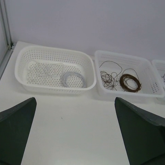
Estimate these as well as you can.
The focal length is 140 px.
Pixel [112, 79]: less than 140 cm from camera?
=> yes
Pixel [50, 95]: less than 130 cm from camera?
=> yes
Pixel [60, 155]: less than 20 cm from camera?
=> no
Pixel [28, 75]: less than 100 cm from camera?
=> yes
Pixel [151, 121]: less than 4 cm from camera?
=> no
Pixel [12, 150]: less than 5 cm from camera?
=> no
